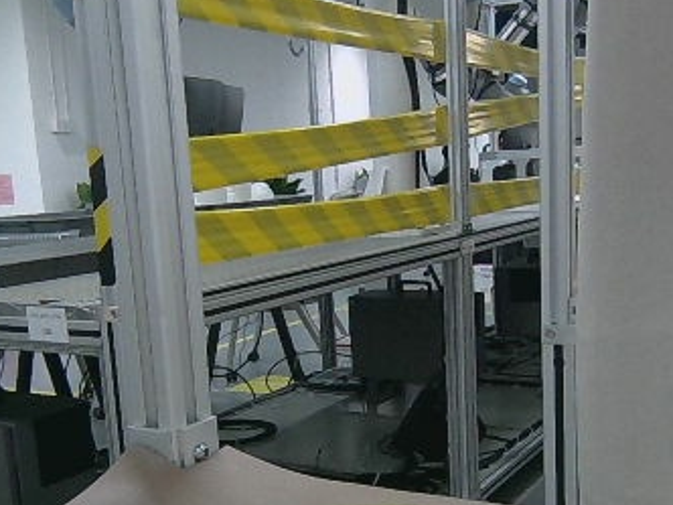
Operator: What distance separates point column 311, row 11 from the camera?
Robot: roughly 183.0 centimeters
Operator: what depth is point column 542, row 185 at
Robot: roughly 100.5 centimeters
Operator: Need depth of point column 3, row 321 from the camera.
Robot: roughly 147.9 centimeters
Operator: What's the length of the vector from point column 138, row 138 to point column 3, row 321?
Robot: roughly 110.7 centimeters
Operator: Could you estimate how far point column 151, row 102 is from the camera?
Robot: roughly 46.7 centimeters
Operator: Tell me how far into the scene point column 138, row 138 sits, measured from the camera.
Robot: roughly 46.6 centimeters
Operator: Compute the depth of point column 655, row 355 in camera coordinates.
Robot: roughly 94.4 centimeters
